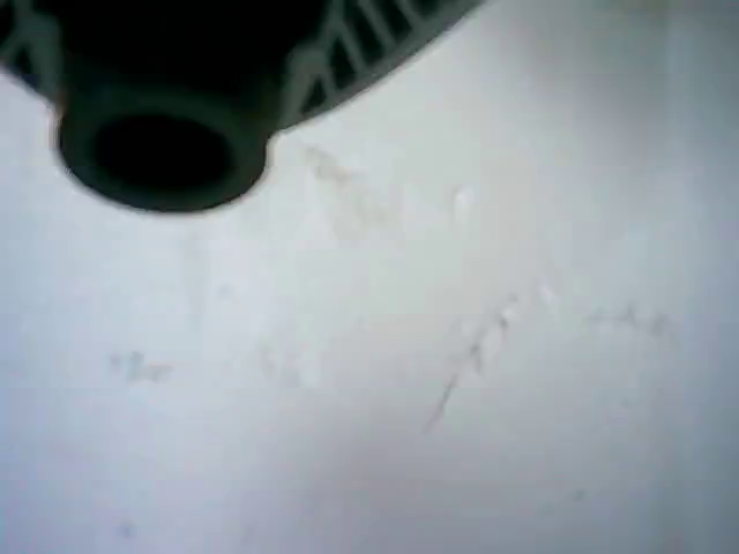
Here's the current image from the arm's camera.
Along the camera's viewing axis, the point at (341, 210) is 0.219 m out.
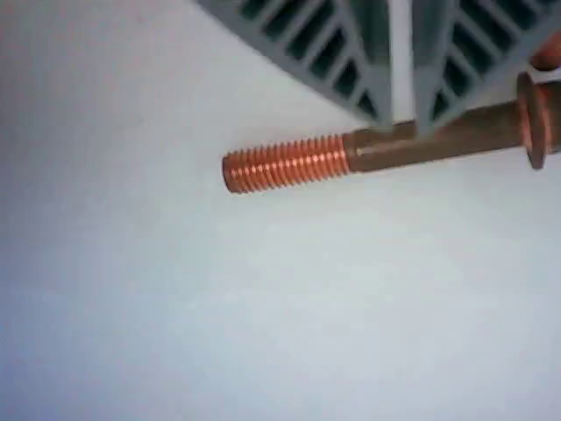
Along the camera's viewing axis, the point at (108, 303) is 0.196 m out.
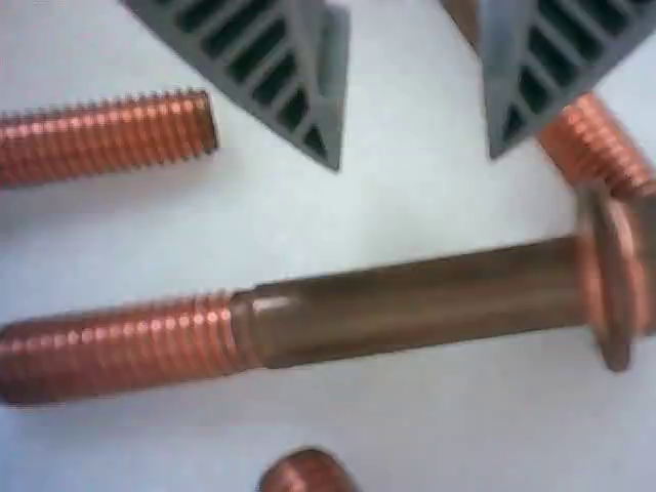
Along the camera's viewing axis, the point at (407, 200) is 0.149 m out.
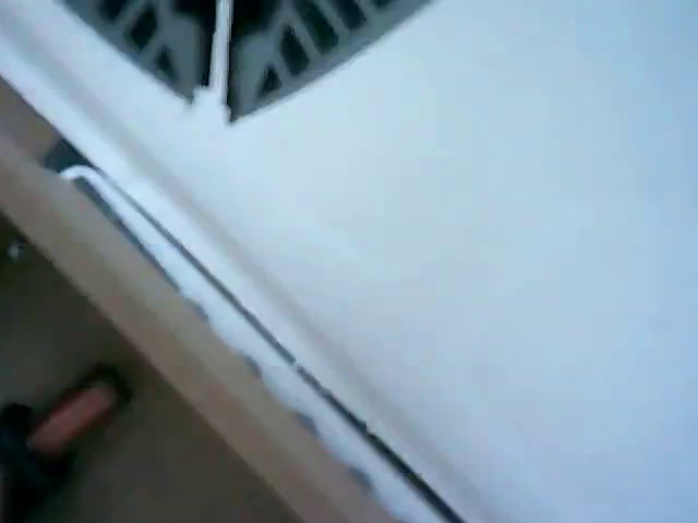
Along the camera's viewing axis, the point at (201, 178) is 0.230 m out.
